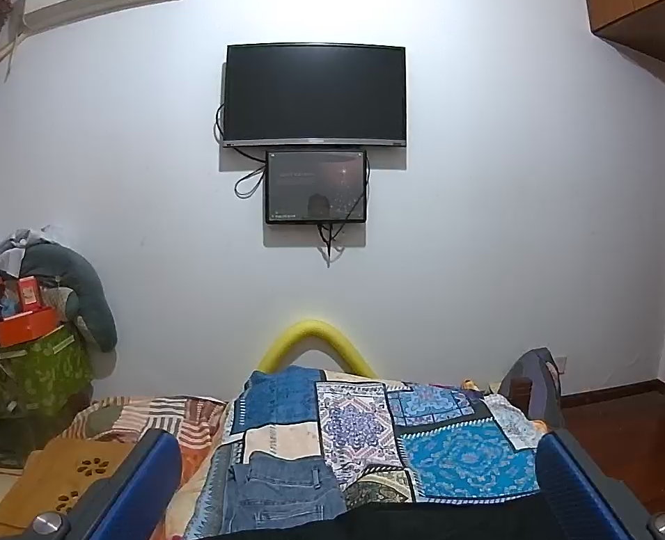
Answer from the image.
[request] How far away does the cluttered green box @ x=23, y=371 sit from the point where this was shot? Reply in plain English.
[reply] 1.24 m or so.
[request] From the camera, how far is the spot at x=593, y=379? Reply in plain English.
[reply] 2.02 m from the camera.
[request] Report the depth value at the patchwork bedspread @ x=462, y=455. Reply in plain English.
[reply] Depth: 0.77 m.
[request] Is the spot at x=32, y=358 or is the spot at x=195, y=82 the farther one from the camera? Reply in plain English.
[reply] The more distant is the spot at x=195, y=82.
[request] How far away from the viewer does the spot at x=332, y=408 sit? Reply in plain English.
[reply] About 0.95 m.
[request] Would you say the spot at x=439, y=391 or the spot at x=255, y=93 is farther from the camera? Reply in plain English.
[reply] The spot at x=255, y=93 is the more distant one.
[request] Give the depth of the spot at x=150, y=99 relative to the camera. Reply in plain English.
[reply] It's about 1.62 m away.
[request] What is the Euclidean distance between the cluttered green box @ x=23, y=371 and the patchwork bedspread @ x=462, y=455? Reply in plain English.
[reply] About 1.49 m apart.
